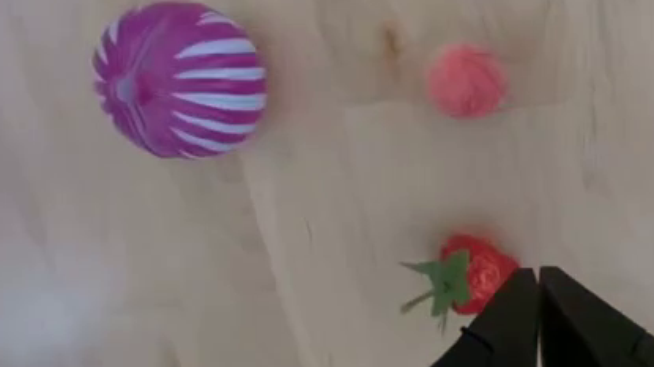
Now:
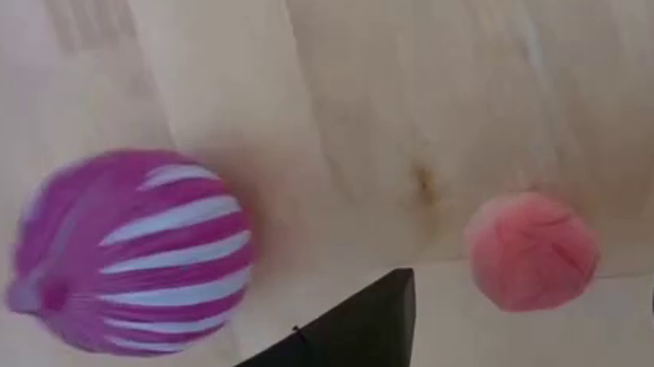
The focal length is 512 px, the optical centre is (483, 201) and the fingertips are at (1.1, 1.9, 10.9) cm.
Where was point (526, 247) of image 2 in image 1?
[465, 66]
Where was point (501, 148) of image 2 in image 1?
[445, 15]
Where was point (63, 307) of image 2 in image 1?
[145, 102]
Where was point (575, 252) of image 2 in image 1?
[494, 74]
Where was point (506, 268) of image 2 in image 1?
[453, 79]
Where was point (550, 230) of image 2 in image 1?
[480, 58]
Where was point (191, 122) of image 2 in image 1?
out of view
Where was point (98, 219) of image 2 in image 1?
[170, 42]
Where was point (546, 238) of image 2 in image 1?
[477, 63]
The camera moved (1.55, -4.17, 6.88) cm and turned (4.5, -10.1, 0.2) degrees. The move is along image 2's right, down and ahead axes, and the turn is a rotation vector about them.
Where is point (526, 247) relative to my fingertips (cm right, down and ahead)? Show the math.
Match in image 1: (465, 66)
Lens distortion: small
Corrected for the turn = (465, 66) rotated by (-4.5, 10.1, -0.2) degrees = (555, 107)
Parallax in y = 107 - 247 = -140 px
Pixels from centre = 107 - 201 = -94 px
Depth = (focal length * move down - pixels from centre * move ahead) / parallax = (512 * (-4.17) - (-94) * 6.88) / (-140) = (-2135.04 - (-646.72)) / (-140) = -1488.32 / (-140) = 10.6 cm
Right of the camera = (x - centre x) * depth / focal length = (526 - 483) * 10.6 / 512 = 0.9 cm
Down from the camera = (y - centre y) * depth / focal length = (247 - 201) * 10.6 / 512 = 1.0 cm
From the fingertips = (right, down, depth) - fingertips = (0.9, 1.0, 10.6) - (1.1, 1.9, 10.9) = (-0.2, -0.9, -0.3) cm
Between the fingers? yes
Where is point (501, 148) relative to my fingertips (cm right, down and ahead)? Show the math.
Match in image 1: (445, 15)
Lens distortion: small
Corrected for the turn = (445, 15) rotated by (-4.5, 10.1, -0.2) degrees = (535, 59)
Parallax in y = 59 - 148 = -89 px
Pixels from centre = 59 - 201 = -142 px
Depth = (focal length * move down - pixels from centre * move ahead) / parallax = (512 * (-4.17) - (-142) * 6.88) / (-89) = (-2135.04 - (-976.96)) / (-89) = -1158.08 / (-89) = 13.0 cm
Right of the camera = (x - centre x) * depth / focal length = (501 - 483) * 13.0 / 512 = 0.5 cm
Down from the camera = (y - centre y) * depth / focal length = (148 - 201) * 13.0 / 512 = -1.3 cm
From the fingertips = (right, down, depth) - fingertips = (0.5, -1.3, 13.0) - (1.1, 1.9, 10.9) = (-0.6, -3.2, 2.1) cm
Between the fingers? no
